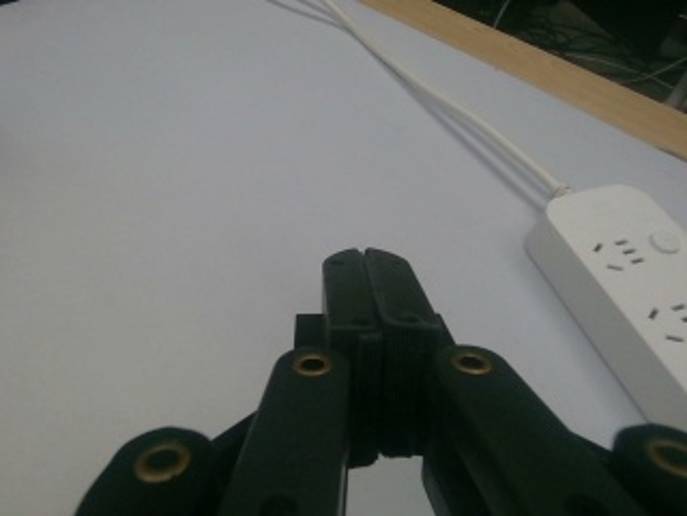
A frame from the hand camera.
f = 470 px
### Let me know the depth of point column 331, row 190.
Around 307 mm

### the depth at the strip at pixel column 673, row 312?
Around 228 mm

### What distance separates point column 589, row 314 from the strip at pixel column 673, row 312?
Around 34 mm

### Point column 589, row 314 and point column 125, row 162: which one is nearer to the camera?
Point column 589, row 314

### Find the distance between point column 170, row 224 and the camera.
Around 281 mm

